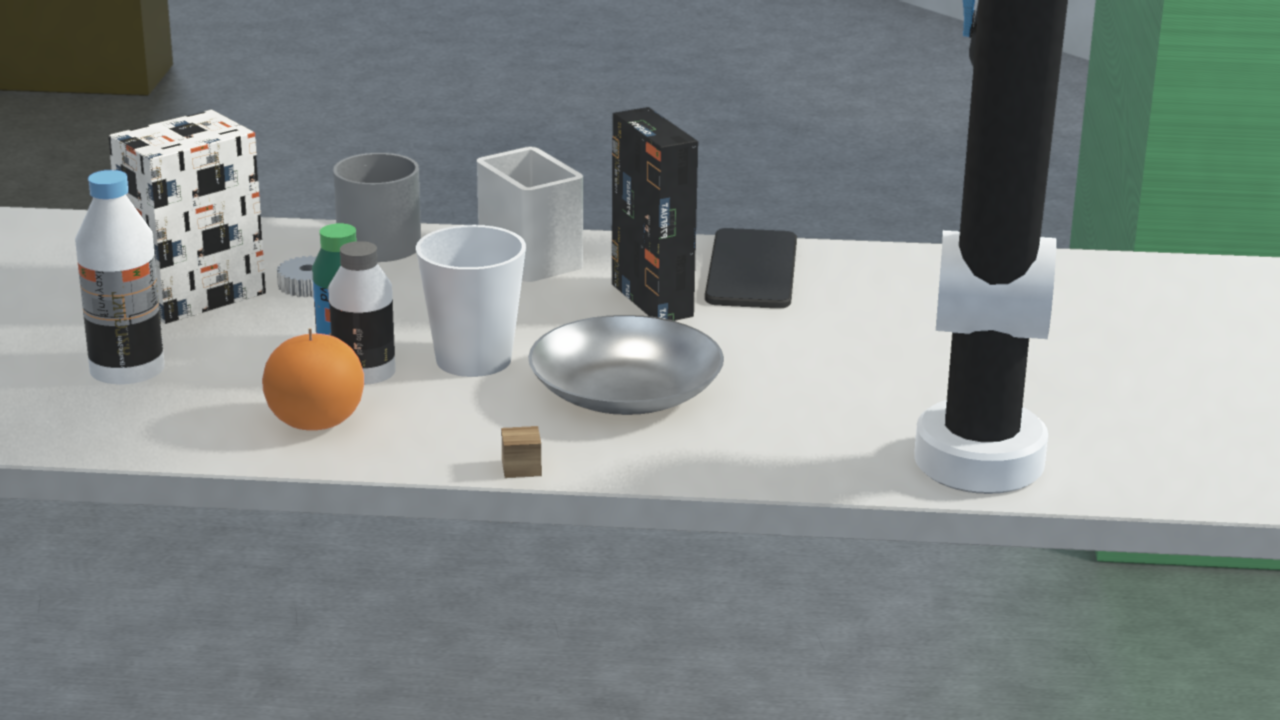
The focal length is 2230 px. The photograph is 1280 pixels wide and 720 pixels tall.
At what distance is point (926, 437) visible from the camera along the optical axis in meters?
1.70

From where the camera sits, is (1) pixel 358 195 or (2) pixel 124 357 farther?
(1) pixel 358 195

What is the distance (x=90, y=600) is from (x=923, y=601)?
3.458 feet

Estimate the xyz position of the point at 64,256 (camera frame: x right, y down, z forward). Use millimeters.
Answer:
(-533, -96, 2068)

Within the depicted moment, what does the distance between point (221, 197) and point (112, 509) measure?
1.19 meters

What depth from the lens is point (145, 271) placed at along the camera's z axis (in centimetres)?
181.0

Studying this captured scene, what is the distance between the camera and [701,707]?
2626 mm

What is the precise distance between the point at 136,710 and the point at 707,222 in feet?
5.36

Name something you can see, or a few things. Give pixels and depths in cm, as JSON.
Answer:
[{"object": "box", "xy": [654, 213], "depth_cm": 191.3}, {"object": "cup", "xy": [472, 296], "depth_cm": 181.3}]

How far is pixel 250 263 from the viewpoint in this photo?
1976 mm

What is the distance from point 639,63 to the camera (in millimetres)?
4689

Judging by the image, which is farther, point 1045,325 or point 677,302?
point 677,302

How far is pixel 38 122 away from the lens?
4.34 meters

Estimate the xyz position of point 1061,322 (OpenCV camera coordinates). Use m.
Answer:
(0.371, -0.033, 1.964)

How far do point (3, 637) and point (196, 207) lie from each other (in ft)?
3.38

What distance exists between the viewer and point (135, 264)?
5.902ft

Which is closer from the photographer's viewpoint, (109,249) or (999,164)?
(999,164)

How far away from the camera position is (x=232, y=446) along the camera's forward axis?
1.75 meters
